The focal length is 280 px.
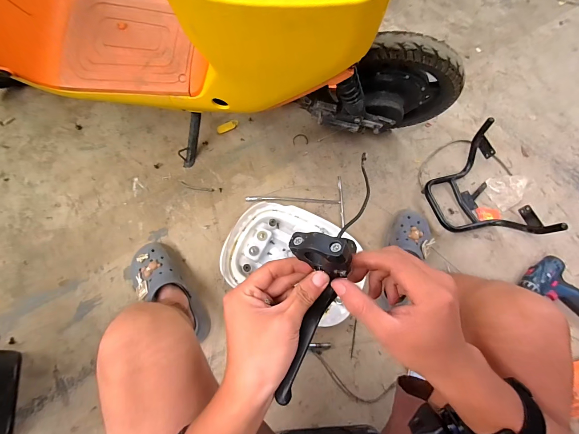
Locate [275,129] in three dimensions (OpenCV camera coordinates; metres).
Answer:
(-0.044, -0.288, 0.929)

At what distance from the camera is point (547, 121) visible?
0.984 metres

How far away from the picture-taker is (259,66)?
0.522 meters

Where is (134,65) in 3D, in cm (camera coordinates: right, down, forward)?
(-37.2, -36.4, 68.1)

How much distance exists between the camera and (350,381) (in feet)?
2.155

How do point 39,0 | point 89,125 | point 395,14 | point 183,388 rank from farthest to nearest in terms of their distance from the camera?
point 395,14, point 89,125, point 39,0, point 183,388

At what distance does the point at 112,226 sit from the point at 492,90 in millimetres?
1333

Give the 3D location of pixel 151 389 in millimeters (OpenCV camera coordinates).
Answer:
(-128, 160, 263)

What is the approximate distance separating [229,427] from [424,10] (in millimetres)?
1550

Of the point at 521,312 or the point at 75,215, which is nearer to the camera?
the point at 521,312

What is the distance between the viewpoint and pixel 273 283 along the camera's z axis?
0.892ft

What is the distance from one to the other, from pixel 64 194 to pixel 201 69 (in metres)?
0.523

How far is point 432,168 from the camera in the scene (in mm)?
885

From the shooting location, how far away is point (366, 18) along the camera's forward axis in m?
0.379

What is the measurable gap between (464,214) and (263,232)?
58.6 centimetres

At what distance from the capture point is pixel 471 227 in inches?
30.66

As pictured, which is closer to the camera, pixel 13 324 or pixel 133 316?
pixel 133 316

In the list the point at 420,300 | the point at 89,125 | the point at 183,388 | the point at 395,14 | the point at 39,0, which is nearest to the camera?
the point at 420,300

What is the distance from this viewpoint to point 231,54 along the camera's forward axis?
500mm

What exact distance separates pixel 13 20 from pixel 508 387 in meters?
1.042

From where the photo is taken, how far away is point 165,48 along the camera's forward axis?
2.231ft

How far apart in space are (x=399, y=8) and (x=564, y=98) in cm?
71.8

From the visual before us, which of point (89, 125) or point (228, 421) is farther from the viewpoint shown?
point (89, 125)
